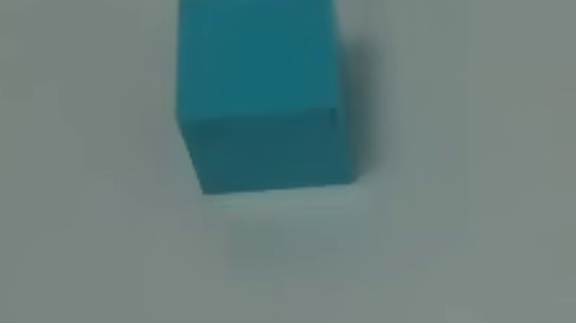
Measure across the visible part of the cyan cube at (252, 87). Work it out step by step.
Real span ~ 4.1 cm
Endpoints: (178, 95), (343, 78)
Span in pixels = sqrt((343 - 178)**2 + (95 - 78)**2) = 166 px
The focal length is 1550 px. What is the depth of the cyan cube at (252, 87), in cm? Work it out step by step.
Distance from the camera = focal length * real span / span in pixels = 1550 * 4.1 / 166 = 38.3 cm
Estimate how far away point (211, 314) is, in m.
0.398
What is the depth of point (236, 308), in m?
0.398
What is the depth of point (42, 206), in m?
0.424
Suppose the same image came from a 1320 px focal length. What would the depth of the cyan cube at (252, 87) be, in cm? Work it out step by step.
Distance from the camera = focal length * real span / span in pixels = 1320 * 4.1 / 166 = 32.6 cm
